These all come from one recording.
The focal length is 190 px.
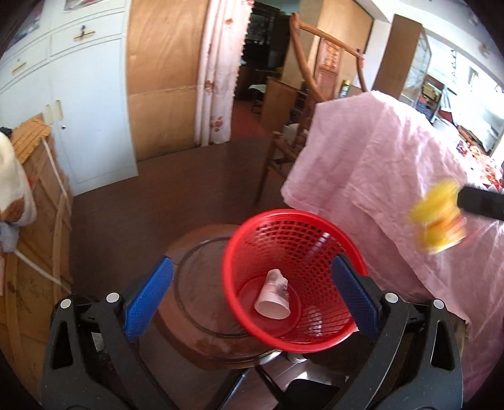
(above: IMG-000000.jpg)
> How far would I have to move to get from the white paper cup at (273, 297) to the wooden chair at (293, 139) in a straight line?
61.7 cm
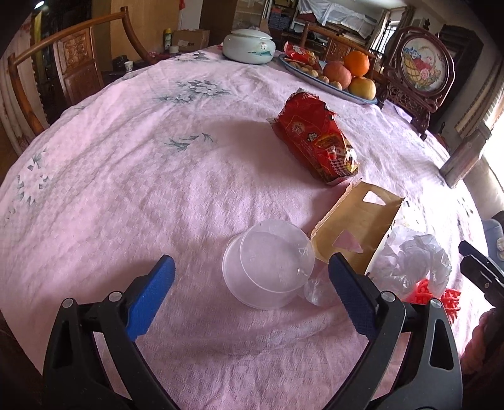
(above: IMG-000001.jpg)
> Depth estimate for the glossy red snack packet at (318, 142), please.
16.5 cm
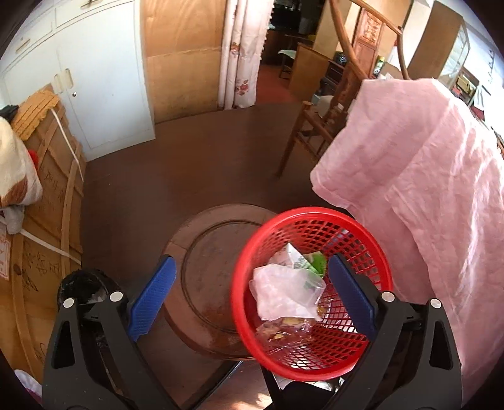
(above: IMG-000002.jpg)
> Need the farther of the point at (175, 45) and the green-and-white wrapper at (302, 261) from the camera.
the point at (175, 45)
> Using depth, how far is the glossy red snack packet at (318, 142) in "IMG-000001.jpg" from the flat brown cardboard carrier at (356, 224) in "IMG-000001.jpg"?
8.0 cm
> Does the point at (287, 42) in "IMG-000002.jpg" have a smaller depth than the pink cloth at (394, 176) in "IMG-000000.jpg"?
no
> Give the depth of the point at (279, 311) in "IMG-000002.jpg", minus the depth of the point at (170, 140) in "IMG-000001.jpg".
2.7 cm
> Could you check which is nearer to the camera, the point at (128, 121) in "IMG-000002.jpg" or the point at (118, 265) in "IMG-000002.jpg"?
the point at (118, 265) in "IMG-000002.jpg"
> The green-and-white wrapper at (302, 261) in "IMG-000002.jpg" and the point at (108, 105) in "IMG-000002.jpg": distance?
110.4 cm
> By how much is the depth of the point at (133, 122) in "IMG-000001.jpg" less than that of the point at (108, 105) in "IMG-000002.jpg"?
52.5 cm
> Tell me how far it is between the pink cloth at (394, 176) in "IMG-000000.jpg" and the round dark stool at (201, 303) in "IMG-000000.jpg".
39.6 cm
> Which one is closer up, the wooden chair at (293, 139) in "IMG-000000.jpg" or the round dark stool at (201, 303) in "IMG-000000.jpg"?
the round dark stool
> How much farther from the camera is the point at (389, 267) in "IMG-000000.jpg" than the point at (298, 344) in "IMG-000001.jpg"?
17.1 cm
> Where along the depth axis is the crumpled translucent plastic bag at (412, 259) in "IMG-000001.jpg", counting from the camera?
9.5 cm
